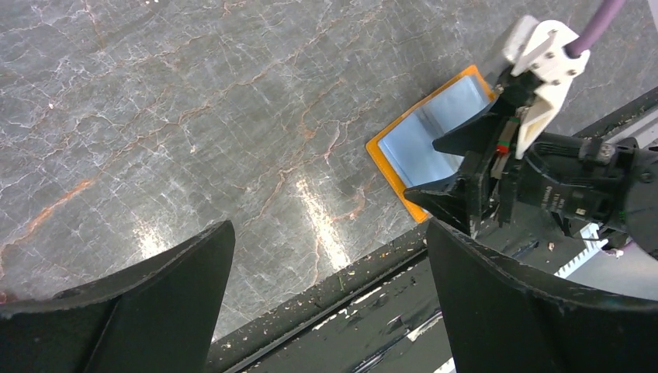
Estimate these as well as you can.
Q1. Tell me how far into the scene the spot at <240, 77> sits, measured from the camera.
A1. 30.8 centimeters

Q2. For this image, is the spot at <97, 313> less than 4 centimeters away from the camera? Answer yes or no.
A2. no

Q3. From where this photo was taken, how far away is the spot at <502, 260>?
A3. 9.7 centimeters

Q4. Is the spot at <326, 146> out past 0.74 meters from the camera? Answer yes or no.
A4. no

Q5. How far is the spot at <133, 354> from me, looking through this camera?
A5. 7.4 centimeters

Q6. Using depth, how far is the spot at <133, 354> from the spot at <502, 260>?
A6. 9.8 centimeters

